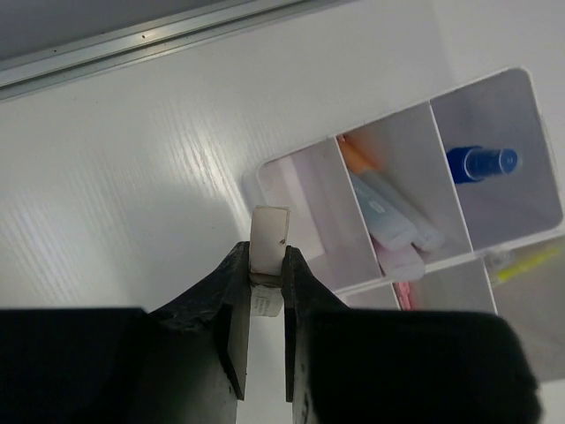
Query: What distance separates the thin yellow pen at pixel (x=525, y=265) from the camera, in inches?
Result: Approx. 8.6 in
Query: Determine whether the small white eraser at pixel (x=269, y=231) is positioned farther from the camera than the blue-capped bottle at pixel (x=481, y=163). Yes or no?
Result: No
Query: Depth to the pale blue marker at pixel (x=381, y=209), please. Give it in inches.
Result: Approx. 8.4 in
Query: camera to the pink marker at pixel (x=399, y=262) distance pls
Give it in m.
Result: Approx. 0.201 m
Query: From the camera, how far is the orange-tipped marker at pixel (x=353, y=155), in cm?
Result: Approx. 26.7 cm
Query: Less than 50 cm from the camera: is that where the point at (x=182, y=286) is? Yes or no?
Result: Yes
